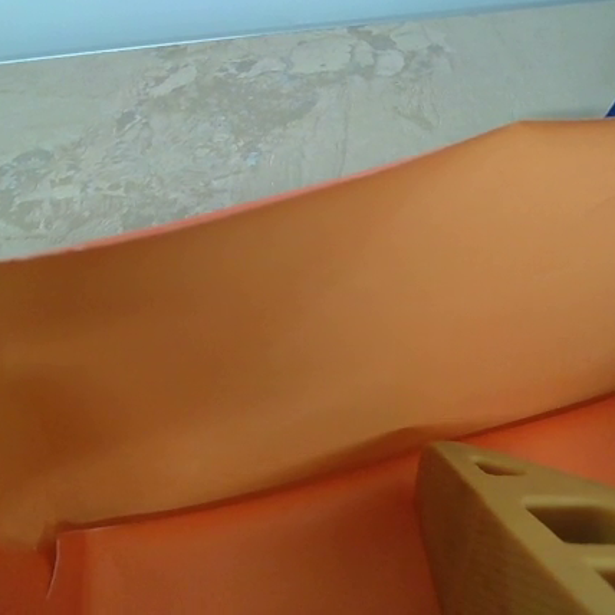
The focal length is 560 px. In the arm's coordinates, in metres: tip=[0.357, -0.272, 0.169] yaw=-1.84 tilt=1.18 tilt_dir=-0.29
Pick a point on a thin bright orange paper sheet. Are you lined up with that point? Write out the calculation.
Thin bright orange paper sheet: at (174, 420)
Where the gripper would land if lowered straight down: (233, 470)
Error right in the image ~ -0.010 m
Error up in the image ~ -0.002 m
Image right, in the arm's axes = (cos(yaw), sin(yaw)) = (cos(-1.84), sin(-1.84)) = (-0.266, -0.964)
Image up, in the arm's axes = (-sin(yaw), cos(yaw)) = (0.964, -0.266)
Move = error right * image right + error up * image up = -0.010 * (-0.266, -0.964) + (-0.002) * (0.964, -0.266) = (0.001, 0.010) m
New position = tip + move = (0.357, -0.272) + (0.001, 0.010) = (0.358, -0.262) m
Length of the move = sqrt(0.001**2 + 0.010**2) = 0.010 m
Lined up (within 0.02 m)? 0.010 < 0.02, so yes
